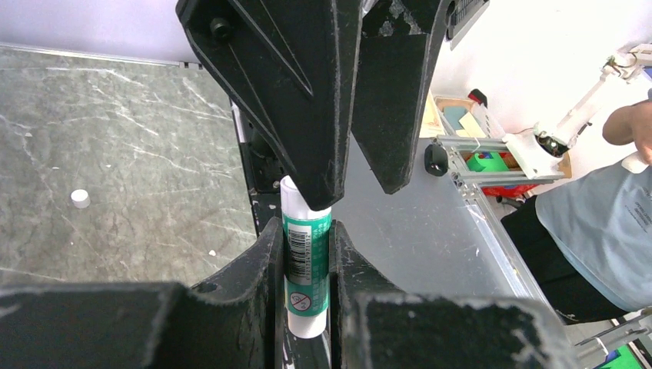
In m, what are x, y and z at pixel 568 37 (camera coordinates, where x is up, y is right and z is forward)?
(0.646, 1.053, 1.419)

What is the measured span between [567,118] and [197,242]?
991 millimetres

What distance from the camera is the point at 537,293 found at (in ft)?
2.322

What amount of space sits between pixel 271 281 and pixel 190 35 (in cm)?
8.6

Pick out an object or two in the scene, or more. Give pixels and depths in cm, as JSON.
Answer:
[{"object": "table", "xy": [139, 115], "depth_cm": 59.7}, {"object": "glue stick", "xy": [306, 265], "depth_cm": 13.1}]

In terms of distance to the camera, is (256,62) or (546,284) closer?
(256,62)

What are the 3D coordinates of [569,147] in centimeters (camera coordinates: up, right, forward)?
(11.1, 68.5, 92.1)

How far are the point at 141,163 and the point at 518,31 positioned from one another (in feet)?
4.789

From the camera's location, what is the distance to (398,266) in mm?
617

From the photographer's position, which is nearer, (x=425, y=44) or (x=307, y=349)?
(x=425, y=44)

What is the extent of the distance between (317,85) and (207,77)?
696mm

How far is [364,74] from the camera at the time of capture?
149mm

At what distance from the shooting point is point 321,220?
123 mm

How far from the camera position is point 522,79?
5.151 ft

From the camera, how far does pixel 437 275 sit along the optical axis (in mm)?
639

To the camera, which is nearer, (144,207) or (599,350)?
(144,207)

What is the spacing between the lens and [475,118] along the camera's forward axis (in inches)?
61.19

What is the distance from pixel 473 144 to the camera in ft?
3.001
